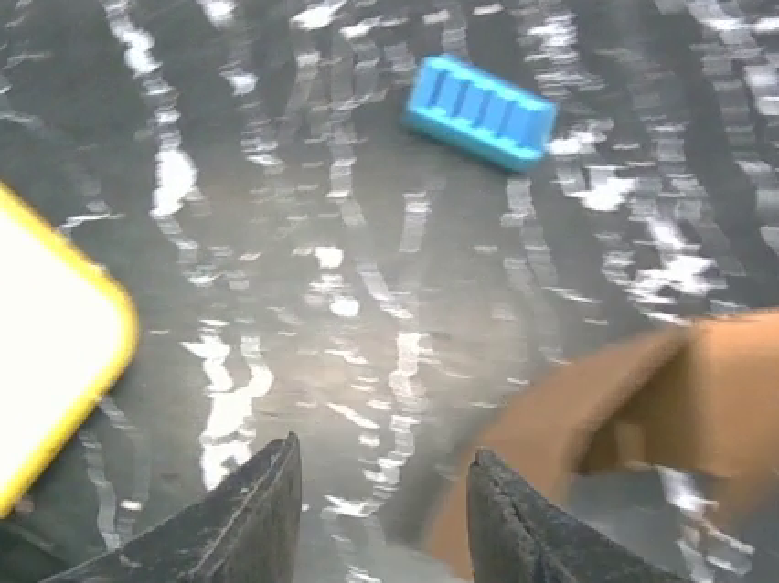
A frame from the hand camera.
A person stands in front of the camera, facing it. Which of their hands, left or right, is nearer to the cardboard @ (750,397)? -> Left
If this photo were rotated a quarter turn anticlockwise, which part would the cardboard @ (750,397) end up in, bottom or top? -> Top
